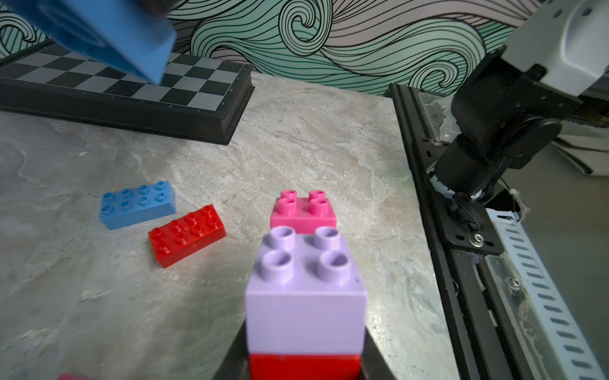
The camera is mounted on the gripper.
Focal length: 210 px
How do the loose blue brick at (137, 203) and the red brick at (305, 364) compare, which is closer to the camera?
the red brick
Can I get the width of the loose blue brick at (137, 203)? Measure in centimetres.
3.6 centimetres
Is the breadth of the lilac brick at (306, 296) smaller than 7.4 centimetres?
yep
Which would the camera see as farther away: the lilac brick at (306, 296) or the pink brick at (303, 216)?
the pink brick
